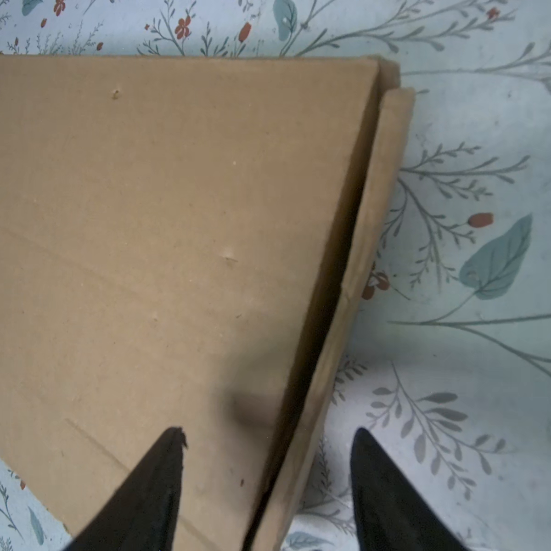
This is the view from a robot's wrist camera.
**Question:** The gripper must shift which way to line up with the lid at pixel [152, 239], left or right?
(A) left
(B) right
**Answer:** (A)

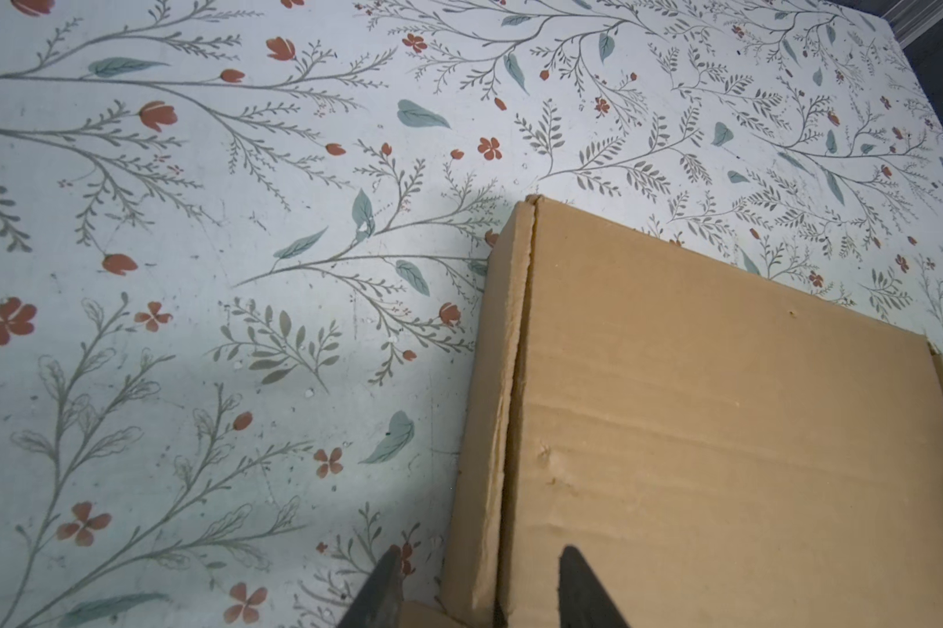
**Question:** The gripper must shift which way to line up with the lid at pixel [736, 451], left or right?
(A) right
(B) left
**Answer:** (A)

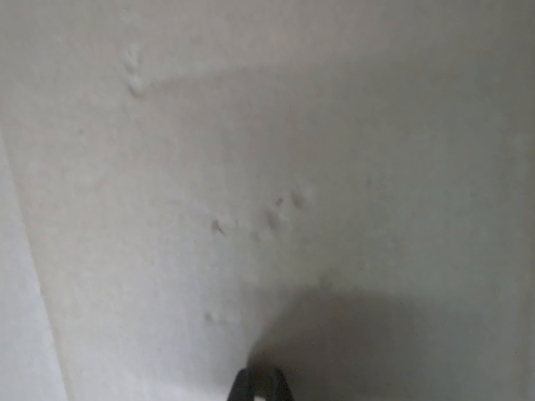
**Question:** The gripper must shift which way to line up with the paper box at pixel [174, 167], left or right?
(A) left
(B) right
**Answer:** (A)

